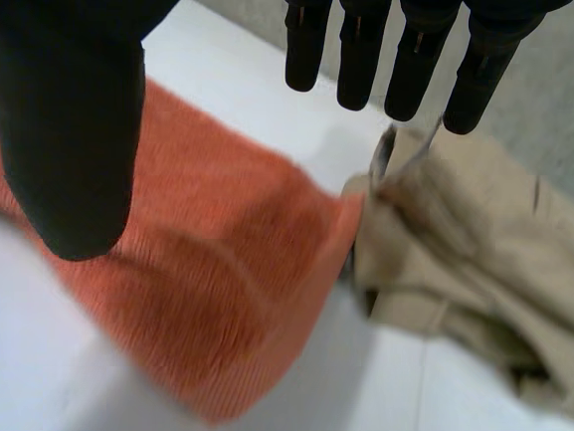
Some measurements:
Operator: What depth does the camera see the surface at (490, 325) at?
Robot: 0.210 meters
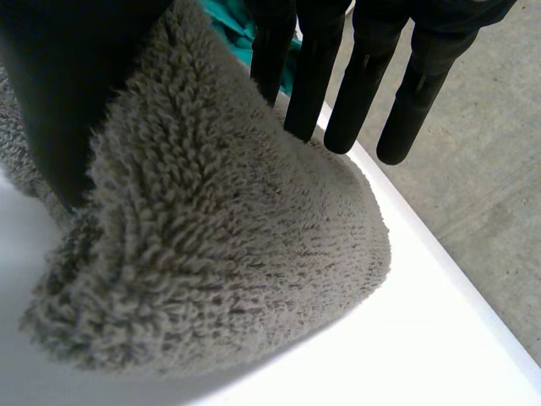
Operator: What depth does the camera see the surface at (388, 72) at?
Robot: 0.747 meters
